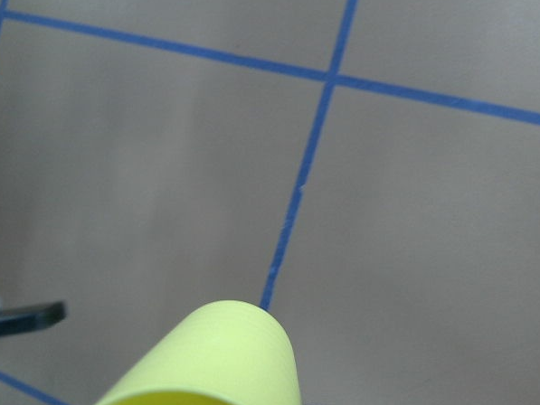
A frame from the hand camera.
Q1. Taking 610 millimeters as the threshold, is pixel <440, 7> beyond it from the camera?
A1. No

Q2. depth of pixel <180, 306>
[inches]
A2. It's roughly 16.4 inches from the lens.

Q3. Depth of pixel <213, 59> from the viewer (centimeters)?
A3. About 41.6 centimeters from the camera.

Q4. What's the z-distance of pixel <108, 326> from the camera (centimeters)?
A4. Approximately 43.8 centimeters.

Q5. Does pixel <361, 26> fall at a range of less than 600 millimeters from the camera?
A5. Yes

